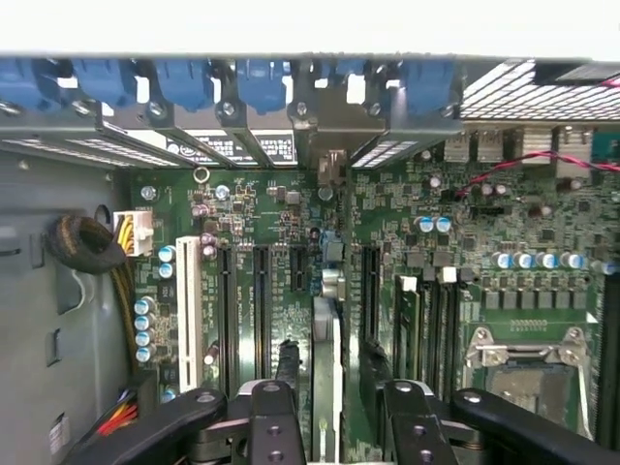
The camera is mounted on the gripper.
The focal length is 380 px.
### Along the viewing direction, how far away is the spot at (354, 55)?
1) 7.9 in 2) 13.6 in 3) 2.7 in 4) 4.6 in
3

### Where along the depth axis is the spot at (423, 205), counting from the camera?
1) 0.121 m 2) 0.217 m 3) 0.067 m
2

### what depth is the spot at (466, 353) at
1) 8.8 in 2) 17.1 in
1

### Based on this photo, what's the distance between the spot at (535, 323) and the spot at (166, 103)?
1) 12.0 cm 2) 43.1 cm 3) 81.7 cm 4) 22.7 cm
4

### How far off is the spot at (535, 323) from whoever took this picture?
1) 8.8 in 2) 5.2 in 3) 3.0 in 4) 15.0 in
1

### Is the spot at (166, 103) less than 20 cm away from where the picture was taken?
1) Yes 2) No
1

